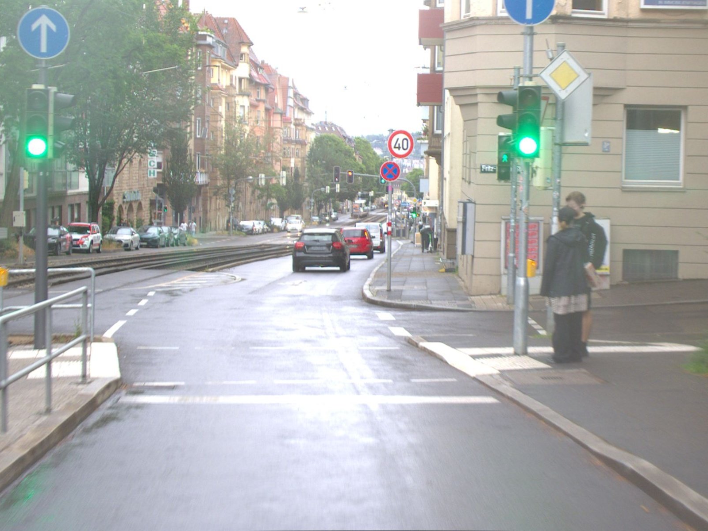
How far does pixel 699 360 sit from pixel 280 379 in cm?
431

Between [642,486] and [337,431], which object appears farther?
[337,431]

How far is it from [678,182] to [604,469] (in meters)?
20.3

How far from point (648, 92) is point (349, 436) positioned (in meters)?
19.2

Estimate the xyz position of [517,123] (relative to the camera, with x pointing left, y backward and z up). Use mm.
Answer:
(-3118, -28981, 2704)

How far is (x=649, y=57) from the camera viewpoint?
28703 millimetres

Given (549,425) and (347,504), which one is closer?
(347,504)

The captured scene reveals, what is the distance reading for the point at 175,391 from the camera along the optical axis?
1388 cm

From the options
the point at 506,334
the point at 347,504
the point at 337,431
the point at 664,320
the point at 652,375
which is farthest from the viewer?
the point at 664,320

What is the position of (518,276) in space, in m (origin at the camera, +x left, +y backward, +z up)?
(-3.14, -28.82, -0.21)

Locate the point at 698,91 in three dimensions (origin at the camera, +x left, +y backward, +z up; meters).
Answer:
(-6.55, -28.74, 3.29)

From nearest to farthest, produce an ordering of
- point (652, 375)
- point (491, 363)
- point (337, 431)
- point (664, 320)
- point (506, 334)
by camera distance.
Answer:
point (337, 431), point (652, 375), point (491, 363), point (506, 334), point (664, 320)

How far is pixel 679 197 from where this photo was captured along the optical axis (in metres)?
28.9

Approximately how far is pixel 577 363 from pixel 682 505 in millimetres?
7696

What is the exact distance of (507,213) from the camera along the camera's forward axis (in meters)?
29.1

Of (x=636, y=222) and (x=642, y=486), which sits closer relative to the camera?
(x=642, y=486)

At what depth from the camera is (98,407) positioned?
1219 centimetres

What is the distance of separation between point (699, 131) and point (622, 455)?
20197mm

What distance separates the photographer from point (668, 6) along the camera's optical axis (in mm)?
28645

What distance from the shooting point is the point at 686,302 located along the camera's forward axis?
26502mm

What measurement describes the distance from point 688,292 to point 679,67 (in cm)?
441

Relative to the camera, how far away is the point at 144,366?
52.3ft

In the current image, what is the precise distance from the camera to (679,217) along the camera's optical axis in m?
29.0
